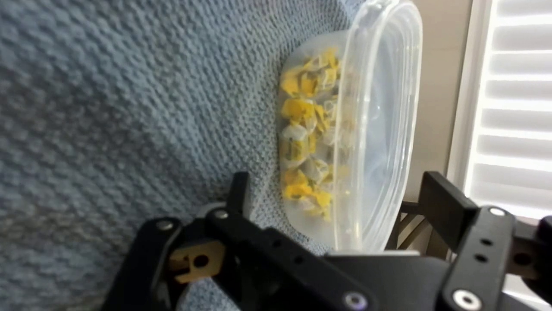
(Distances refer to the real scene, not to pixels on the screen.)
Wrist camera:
Determine the distance from point column 186, row 175 to point column 101, row 91.
Answer:
4.6 cm
Determine the distance from point column 485, row 190 to point column 493, row 154.
Answer:
10.3 cm
Determine the distance from point column 163, row 178 to point column 227, row 90.
Answer:
4.8 cm
What's the range from the camera to point column 143, row 29?
Answer:
10.1 cm
How far back from the lens is point column 485, row 190?
Answer:
88.4 cm
Which is nearer to us in this shot, point column 186, row 175 or point column 101, row 91?
Answer:
point column 101, row 91
